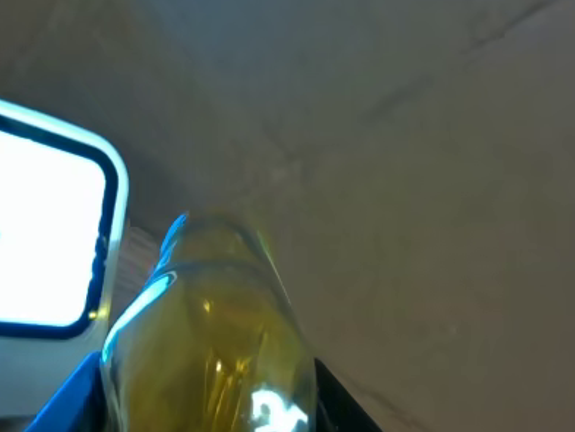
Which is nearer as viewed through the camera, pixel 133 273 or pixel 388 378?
pixel 133 273

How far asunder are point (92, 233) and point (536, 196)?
224 mm

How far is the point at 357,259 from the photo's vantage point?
0.320m

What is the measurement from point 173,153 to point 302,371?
0.676ft

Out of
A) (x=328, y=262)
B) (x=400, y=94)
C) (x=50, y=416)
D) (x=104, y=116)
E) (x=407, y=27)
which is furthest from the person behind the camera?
(x=328, y=262)

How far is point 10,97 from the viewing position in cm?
25.6

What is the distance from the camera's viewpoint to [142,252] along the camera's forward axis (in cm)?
30.4

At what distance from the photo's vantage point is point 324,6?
0.204 meters

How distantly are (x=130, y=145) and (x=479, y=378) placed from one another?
0.327 m

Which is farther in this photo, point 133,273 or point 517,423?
point 517,423

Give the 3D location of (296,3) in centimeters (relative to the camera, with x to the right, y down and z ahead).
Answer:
(0.3, -9.2, 20.5)

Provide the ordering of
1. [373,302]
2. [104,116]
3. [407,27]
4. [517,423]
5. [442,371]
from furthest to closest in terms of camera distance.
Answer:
[517,423]
[442,371]
[373,302]
[104,116]
[407,27]

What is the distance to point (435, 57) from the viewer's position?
0.216 metres

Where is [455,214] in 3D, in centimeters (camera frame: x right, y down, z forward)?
(9.3, -0.1, 28.2)

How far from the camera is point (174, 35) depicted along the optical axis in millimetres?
221

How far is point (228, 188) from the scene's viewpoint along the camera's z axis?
0.288m

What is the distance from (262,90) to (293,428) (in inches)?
7.21

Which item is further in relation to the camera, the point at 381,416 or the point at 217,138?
the point at 381,416

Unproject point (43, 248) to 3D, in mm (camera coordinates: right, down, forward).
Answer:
(-97, 13, 176)

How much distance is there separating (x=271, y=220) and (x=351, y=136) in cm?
8.1

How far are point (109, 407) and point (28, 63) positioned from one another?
8.98 inches

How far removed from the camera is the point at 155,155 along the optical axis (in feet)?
0.905

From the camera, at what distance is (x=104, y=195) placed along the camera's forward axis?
0.649 feet
